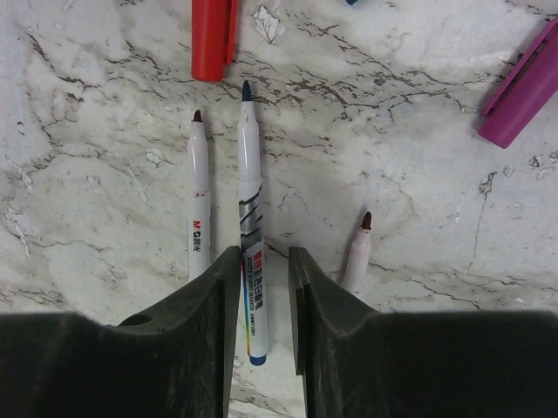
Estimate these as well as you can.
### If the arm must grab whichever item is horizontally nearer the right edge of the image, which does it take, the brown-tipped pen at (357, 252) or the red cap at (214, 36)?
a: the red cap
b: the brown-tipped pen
b

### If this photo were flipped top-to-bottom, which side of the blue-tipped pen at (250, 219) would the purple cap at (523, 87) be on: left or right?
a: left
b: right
b

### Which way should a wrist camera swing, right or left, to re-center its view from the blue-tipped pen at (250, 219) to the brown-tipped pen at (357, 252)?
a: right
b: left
a

